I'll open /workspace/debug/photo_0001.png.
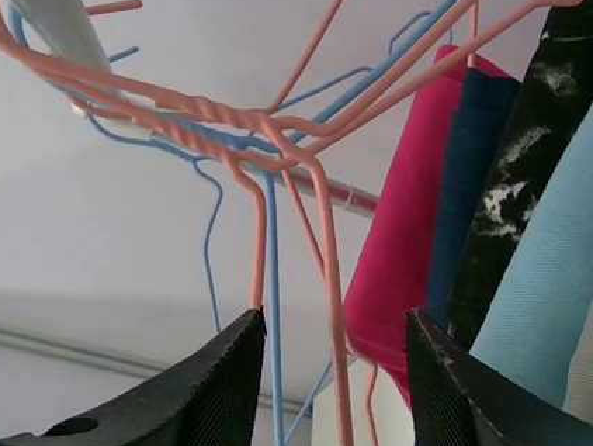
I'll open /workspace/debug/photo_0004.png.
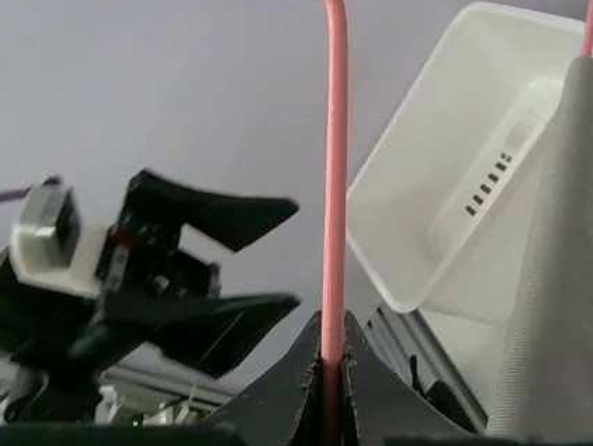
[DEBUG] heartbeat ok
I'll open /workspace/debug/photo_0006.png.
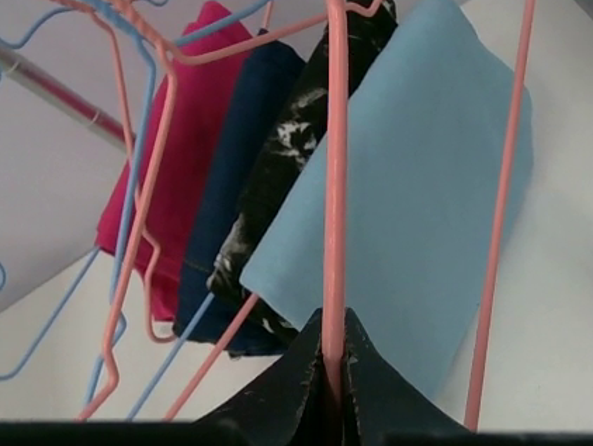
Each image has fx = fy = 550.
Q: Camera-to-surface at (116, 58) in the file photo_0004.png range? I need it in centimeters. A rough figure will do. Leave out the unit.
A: 67
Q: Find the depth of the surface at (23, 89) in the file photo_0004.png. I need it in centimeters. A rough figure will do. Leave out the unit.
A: 67
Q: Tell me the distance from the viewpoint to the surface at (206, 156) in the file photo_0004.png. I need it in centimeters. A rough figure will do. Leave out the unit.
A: 74
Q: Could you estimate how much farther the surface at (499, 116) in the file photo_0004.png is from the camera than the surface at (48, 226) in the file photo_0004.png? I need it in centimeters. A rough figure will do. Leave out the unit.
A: 44
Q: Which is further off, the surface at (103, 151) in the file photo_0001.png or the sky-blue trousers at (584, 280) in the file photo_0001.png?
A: surface at (103, 151) in the file photo_0001.png
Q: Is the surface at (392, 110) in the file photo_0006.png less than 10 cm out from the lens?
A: no
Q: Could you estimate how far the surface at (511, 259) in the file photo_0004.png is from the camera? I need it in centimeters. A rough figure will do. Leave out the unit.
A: 58
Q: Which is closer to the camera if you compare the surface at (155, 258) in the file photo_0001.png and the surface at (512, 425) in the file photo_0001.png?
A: surface at (512, 425) in the file photo_0001.png
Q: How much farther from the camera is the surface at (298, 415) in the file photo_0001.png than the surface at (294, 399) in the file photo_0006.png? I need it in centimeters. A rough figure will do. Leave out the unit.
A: 102
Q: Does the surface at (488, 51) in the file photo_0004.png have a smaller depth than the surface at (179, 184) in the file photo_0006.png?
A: no
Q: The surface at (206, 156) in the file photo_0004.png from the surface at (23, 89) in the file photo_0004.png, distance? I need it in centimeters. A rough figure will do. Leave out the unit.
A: 22
